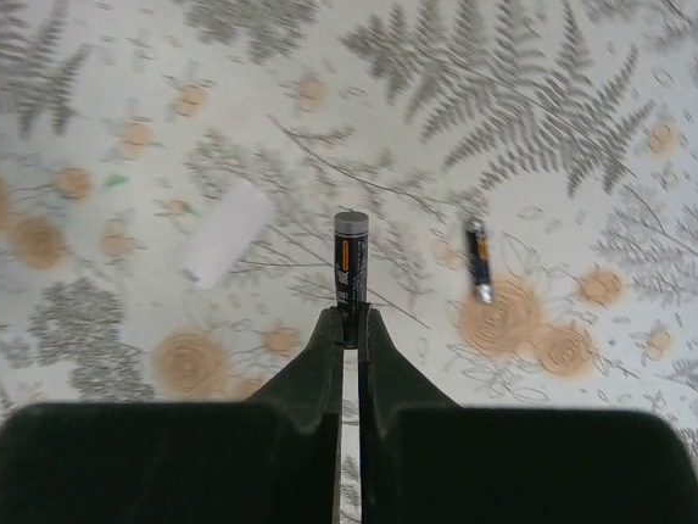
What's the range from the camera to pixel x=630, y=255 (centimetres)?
about 24.6 centimetres
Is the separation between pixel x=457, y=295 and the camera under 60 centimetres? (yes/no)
yes
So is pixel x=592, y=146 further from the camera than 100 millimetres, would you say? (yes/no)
yes
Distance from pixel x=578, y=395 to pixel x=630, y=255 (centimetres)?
about 8.1 centimetres
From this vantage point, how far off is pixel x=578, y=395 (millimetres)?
about 260 millimetres
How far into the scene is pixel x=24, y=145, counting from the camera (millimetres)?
about 252 millimetres
